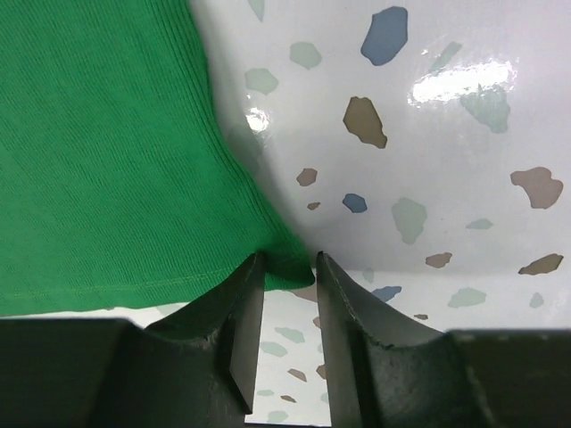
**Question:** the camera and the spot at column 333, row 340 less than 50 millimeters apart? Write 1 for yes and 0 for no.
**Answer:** 0

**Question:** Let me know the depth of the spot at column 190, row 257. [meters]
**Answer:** Maybe 0.159 meters.

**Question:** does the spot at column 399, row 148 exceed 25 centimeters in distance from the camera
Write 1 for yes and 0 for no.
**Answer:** 0

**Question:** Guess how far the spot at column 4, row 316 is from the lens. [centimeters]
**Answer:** Somewhere near 20.6 centimeters.

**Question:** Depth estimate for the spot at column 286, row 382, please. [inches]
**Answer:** I'd estimate 8.2 inches.

